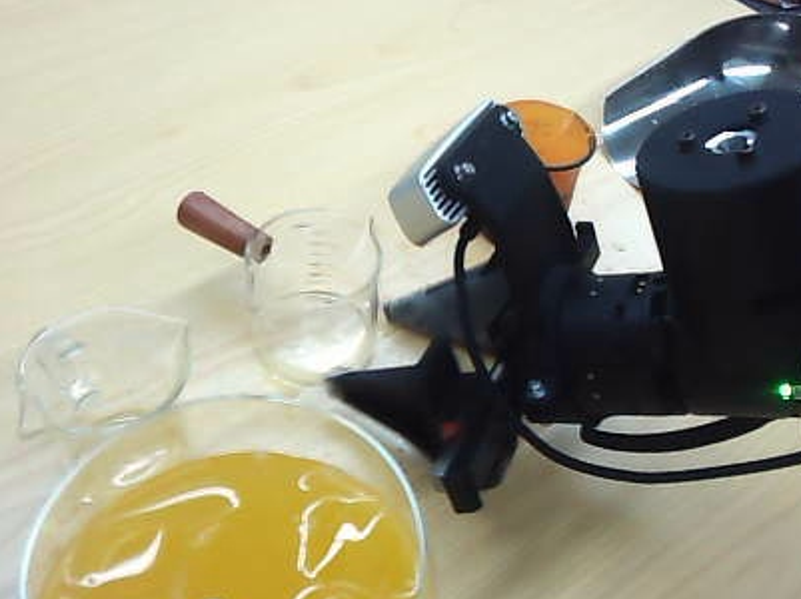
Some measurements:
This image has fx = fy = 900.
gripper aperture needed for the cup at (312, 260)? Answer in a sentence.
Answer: In reality, the cup at (312, 260) is 62 millimetres wide.
